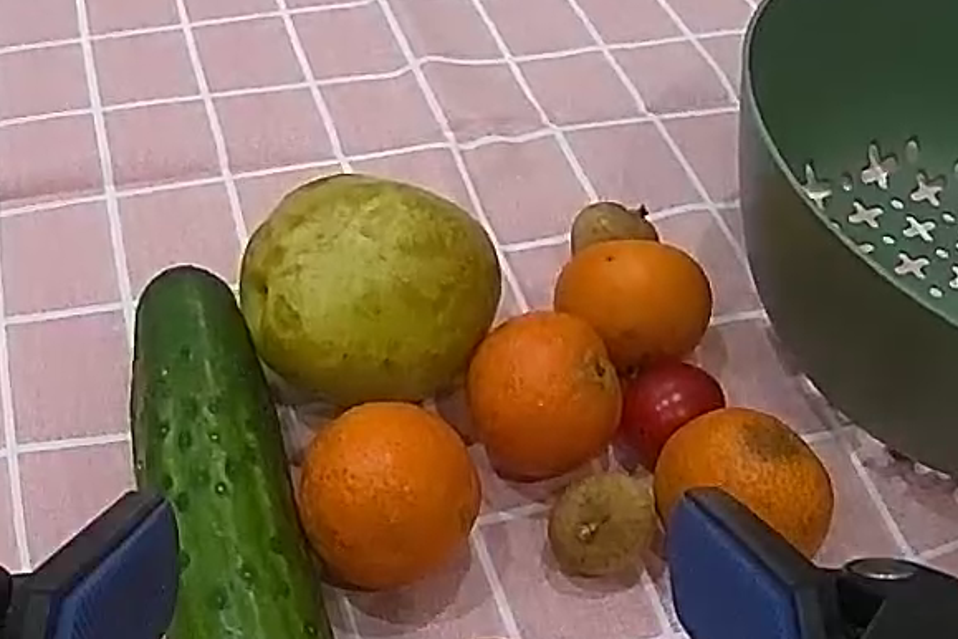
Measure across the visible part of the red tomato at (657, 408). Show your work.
Real size ≈ 3.1 cm
Edge pixels: (619, 441), (702, 370)
Size in the image = √((702 - 619)² + (441 - 370)²) = 109 px
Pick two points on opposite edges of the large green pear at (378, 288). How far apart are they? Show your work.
Real size ≈ 7.0 cm
Edge pixels: (240, 304), (502, 275)
Size in the image = √((502 - 240)² + (304 - 275)²) = 264 px
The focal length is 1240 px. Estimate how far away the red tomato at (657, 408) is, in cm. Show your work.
Distance = focal length × real size / size in the image = 1240 × 3.1 / 109 = 35.3 cm
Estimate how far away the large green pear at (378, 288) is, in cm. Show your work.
Distance = focal length × real size / size in the image = 1240 × 7.0 / 264 = 32.9 cm
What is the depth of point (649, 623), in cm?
30.7
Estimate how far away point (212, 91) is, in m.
0.44
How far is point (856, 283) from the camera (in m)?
0.28
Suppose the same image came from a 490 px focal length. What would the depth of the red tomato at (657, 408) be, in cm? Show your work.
Distance = focal length × real size / size in the image = 490 × 3.1 / 109 = 13.9 cm
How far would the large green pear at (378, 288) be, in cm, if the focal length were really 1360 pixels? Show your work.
Distance = focal length × real size / size in the image = 1360 × 7.0 / 264 = 36.1 cm
